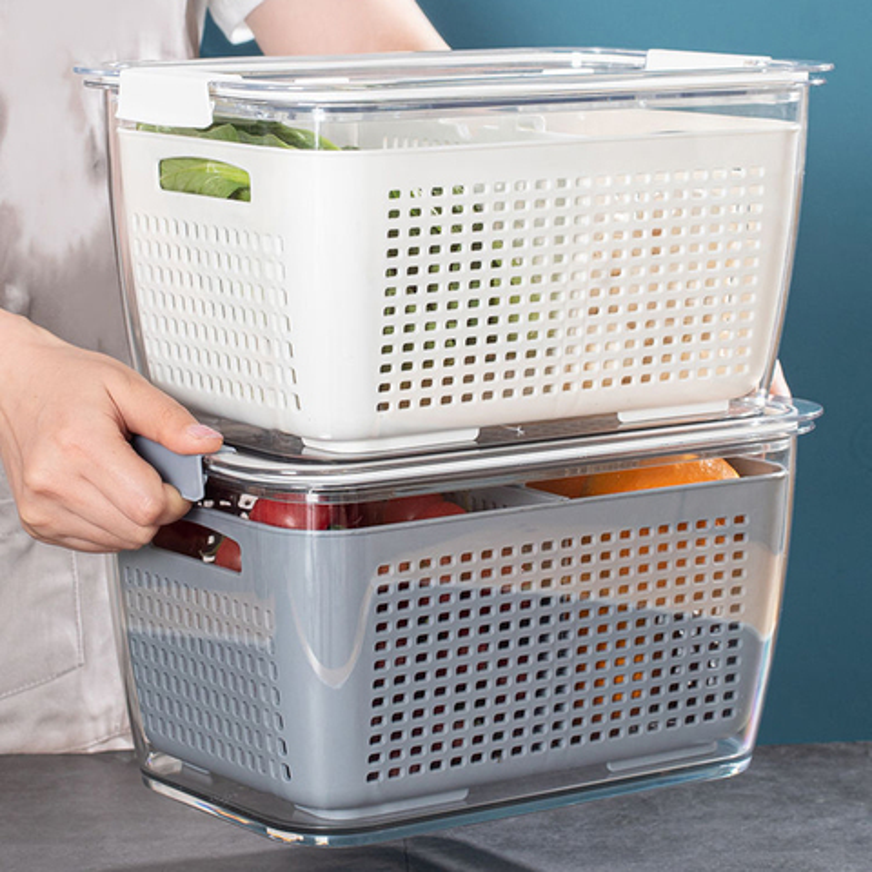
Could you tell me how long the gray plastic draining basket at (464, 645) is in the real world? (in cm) 25.3 cm
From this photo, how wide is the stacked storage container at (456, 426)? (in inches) 10.0 in
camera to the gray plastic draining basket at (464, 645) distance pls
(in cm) 85.0 cm
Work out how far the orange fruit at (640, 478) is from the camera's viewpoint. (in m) 0.891 m
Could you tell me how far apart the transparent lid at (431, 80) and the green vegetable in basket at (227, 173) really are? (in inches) 3.3 in
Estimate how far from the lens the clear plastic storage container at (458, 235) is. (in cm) 80.3 cm
